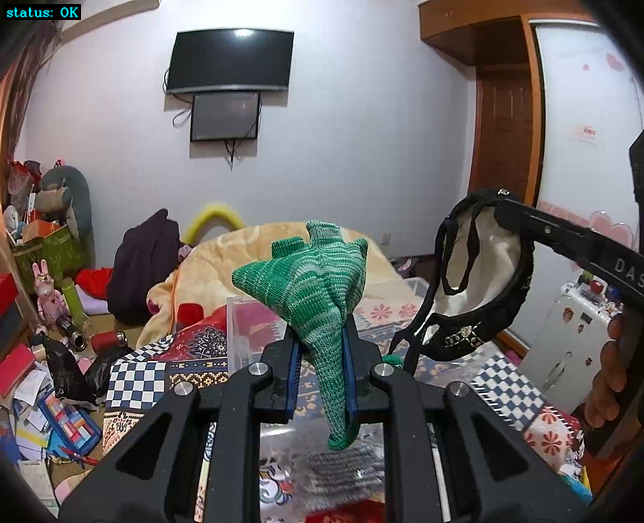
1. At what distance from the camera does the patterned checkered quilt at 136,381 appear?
207 millimetres
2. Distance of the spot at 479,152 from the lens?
1815 millimetres
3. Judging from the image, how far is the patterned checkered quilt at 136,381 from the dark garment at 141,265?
569 millimetres
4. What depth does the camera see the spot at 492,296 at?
130 millimetres
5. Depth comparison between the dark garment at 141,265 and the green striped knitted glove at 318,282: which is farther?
The dark garment
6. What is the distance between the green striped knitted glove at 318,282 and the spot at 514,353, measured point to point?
1540 millimetres
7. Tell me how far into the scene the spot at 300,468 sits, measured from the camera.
161 millimetres
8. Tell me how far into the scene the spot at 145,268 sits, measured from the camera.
633 millimetres
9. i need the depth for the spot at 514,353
1032 millimetres
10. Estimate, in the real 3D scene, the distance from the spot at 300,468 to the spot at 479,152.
2521 millimetres
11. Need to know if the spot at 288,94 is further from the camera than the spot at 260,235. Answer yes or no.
Yes
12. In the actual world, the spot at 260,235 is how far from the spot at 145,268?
408 millimetres
